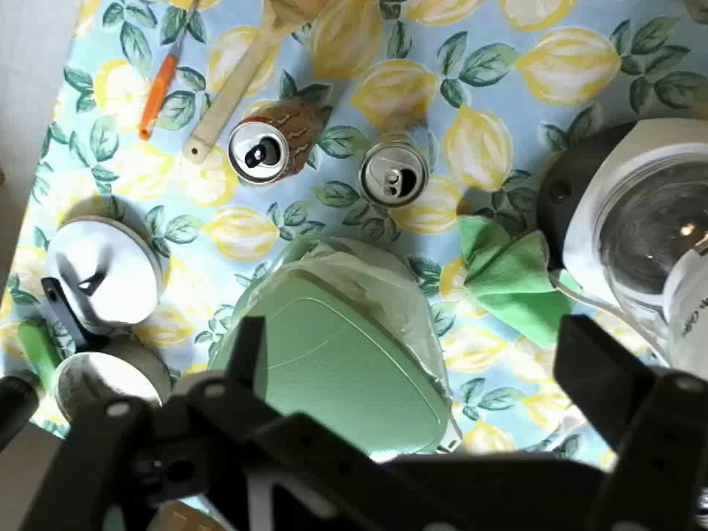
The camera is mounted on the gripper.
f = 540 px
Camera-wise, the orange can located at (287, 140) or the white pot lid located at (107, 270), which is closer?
The orange can.
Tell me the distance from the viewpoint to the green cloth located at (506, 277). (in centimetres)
~58.5 cm.
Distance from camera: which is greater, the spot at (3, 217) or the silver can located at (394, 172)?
The spot at (3, 217).
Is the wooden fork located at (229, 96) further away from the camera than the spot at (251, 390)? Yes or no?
Yes.
